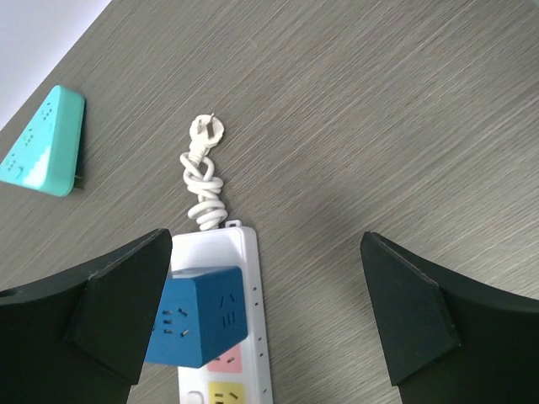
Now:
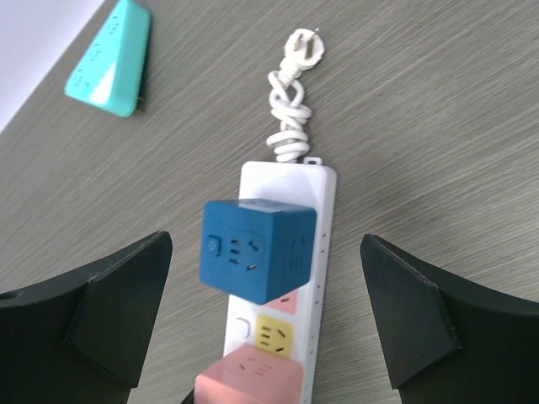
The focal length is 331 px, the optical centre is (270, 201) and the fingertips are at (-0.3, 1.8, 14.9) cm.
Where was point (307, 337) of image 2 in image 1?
[259, 392]
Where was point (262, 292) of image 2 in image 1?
[198, 354]
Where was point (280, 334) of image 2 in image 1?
[233, 397]
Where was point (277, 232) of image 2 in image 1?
[201, 294]
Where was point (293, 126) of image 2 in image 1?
[209, 197]
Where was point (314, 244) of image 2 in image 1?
[245, 299]
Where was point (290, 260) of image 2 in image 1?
[221, 318]
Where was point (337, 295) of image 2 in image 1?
[286, 345]
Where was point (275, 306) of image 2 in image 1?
[222, 369]
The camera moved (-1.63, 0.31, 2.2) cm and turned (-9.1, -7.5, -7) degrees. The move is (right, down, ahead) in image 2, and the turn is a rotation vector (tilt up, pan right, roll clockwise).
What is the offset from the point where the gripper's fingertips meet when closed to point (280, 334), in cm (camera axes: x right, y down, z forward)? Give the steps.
Same point in image 1: (233, 397)
Lens distortion: small, but the point shifts too little to triangulate reliably
Depth ≈ 26.8 cm
Right of the camera = (x - centre x) × depth / focal length = (280 - 270) × 26.8 / 331 = 0.8 cm
Down from the camera = (y - centre y) × depth / focal length = (334 - 201) × 26.8 / 331 = 10.8 cm
From the fingertips = (right, down, depth) - fingertips = (0.8, 10.8, 26.8) - (-0.3, 1.8, 14.9) = (1.1, 9.0, 11.9) cm
Would the fingertips close on that exact spot? no
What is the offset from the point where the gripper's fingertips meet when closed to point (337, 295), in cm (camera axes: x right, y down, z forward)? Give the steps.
Same point in image 1: (286, 345)
Lens distortion: small
Without the rotation = (286, 345) rotated by (9.1, 7.5, 7) degrees = (314, 291)
Disparity in x = 314 - 337 = -23 px
Pixels from centre = 314 - 270 = 44 px
Depth = (focal length × move right - pixels from centre × move ahead) / disparity = (331 × (-1.63) - 44 × 2.2) / (-23) = (-539.53 - 96.8) / (-23) = -636.33 / (-23) = 27.7 cm
Right of the camera = (x - centre x) × depth / focal length = (337 - 270) × 27.7 / 331 = 5.6 cm
Down from the camera = (y - centre y) × depth / focal length = (295 - 201) × 27.7 / 331 = 7.9 cm
From the fingertips = (right, down, depth) - fingertips = (5.6, 7.9, 27.7) - (-0.3, 1.8, 14.9) = (5.9, 6.1, 12.8) cm
Would the fingertips close on that exact spot? no
